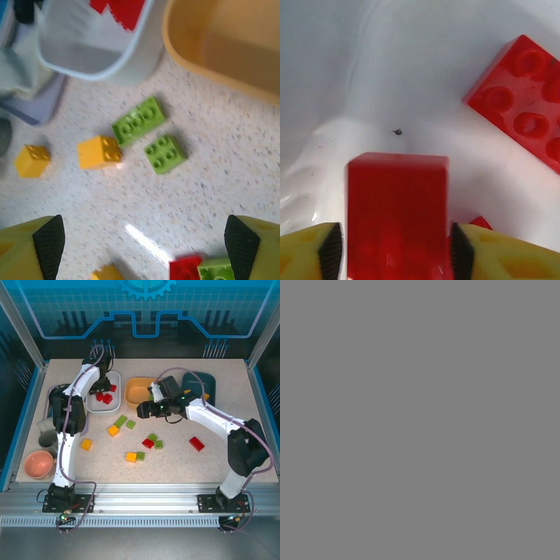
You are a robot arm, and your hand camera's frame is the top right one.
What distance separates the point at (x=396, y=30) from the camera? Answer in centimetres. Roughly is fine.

12

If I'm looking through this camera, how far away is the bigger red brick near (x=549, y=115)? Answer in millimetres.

105

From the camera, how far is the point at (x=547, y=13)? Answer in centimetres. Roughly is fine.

11

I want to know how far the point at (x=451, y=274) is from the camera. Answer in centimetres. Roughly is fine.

11

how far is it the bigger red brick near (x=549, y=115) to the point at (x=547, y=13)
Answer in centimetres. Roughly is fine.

4

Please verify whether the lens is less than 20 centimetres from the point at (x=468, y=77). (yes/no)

yes

